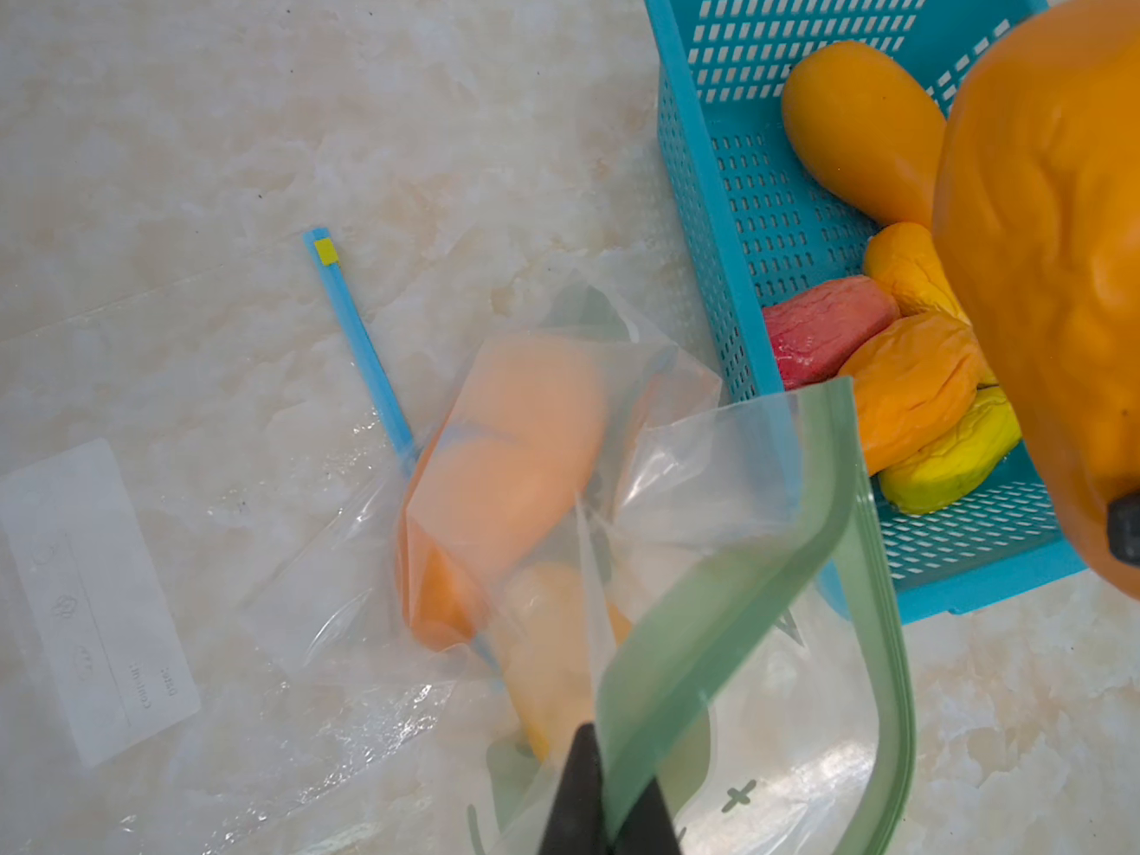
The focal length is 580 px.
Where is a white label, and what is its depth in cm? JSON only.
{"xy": [101, 613], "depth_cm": 27.9}
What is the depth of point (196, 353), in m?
0.311
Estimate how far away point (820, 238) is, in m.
0.405
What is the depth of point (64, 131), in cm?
32.2
